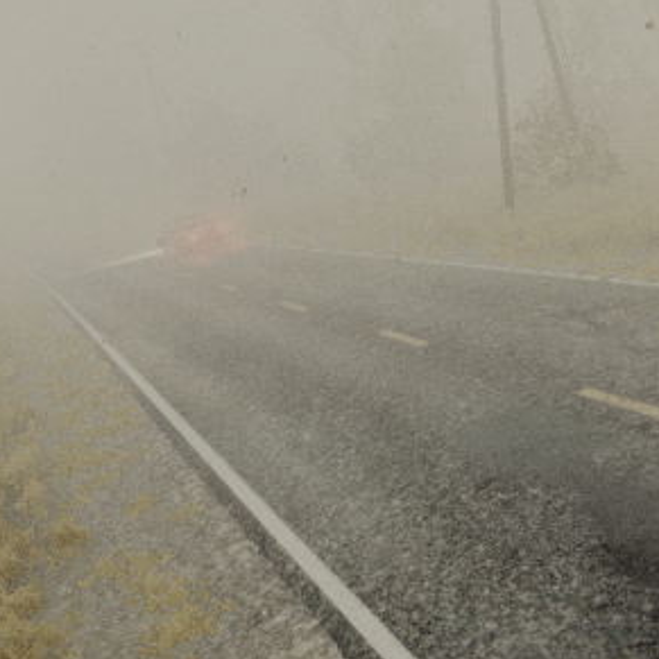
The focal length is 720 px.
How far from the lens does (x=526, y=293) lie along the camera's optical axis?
12.5m

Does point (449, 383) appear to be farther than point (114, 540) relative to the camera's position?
Yes

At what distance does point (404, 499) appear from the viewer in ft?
22.7

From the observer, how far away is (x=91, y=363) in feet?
57.8

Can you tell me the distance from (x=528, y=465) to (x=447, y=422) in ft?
5.27

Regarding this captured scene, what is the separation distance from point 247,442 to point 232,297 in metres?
10.0

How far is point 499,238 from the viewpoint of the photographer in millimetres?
18195

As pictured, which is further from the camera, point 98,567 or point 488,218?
point 488,218

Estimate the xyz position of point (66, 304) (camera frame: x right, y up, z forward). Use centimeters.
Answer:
(-909, 74, 2738)

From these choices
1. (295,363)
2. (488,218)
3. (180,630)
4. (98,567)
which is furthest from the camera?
(488,218)

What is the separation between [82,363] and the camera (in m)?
18.0

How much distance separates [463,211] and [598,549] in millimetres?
19394

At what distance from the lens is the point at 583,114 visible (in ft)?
88.7

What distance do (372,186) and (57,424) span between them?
26363mm

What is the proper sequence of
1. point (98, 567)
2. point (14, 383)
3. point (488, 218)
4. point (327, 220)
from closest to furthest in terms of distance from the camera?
point (98, 567) → point (14, 383) → point (488, 218) → point (327, 220)

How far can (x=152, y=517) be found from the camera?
8.77 m

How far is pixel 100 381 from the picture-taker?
51.8 ft

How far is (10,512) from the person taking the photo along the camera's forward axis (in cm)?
1025

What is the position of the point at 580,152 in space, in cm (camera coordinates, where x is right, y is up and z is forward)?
(750, 518, 2115)

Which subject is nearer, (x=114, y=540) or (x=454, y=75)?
(x=114, y=540)

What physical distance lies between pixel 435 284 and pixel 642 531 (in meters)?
9.96

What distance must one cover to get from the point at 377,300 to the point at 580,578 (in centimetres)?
1013
